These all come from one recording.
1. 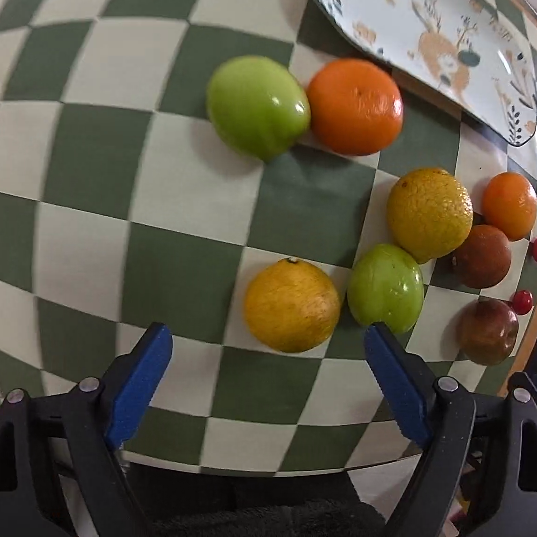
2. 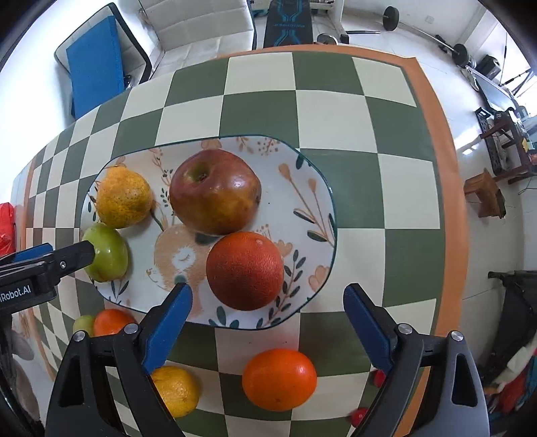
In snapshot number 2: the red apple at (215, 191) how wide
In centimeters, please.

From the image, the width of the red apple at (215, 191) is estimated at 5.9 centimetres.

